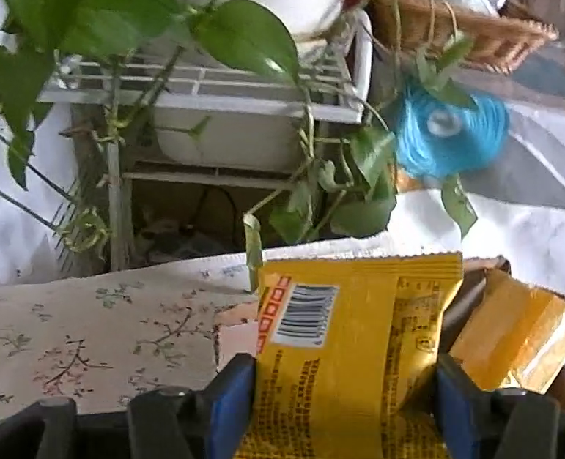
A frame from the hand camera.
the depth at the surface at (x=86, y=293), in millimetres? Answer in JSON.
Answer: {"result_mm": 407}
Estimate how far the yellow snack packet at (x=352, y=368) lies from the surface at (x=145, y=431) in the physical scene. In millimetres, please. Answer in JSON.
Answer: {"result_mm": 60}
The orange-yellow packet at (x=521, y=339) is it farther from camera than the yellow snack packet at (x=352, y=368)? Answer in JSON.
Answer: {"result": true}
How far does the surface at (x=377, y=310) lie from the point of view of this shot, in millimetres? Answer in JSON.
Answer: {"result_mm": 138}
